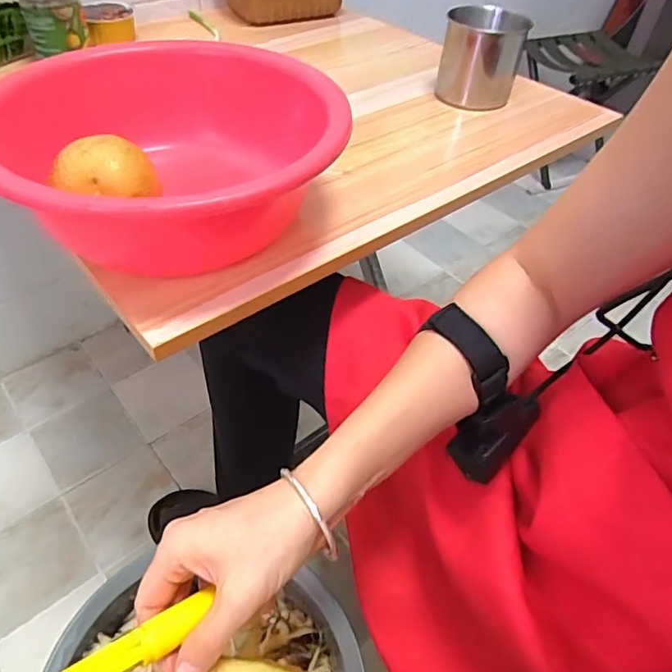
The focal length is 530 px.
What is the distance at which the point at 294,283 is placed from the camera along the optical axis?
0.409m

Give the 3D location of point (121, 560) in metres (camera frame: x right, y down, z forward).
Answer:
(-0.319, 0.335, 0.781)

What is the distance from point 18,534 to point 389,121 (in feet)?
2.638

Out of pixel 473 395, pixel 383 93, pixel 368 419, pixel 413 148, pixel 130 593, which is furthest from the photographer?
pixel 383 93

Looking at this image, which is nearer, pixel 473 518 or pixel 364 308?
pixel 473 518

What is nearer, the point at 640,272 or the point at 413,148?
the point at 640,272

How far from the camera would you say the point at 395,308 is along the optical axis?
510mm

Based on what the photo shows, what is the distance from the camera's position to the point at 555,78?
1365 millimetres

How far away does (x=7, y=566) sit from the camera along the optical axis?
30.34 inches

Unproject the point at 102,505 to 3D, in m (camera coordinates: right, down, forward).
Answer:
(-0.378, 0.273, 0.845)

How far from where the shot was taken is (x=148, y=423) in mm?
964

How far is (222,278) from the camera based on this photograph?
400mm

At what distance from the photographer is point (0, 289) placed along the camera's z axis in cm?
93.5

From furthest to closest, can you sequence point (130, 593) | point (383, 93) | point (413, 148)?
point (383, 93) > point (413, 148) > point (130, 593)

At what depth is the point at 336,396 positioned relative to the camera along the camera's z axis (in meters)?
0.490

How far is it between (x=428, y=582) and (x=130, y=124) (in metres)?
0.484

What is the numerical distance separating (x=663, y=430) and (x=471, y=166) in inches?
12.43

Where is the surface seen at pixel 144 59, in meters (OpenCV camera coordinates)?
(-0.178, -0.256, 0.485)

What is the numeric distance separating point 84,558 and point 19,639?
0.122 m

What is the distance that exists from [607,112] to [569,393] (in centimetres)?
43.2

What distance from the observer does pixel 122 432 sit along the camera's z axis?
945 millimetres

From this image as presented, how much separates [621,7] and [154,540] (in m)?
2.041

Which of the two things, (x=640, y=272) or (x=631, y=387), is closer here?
(x=640, y=272)
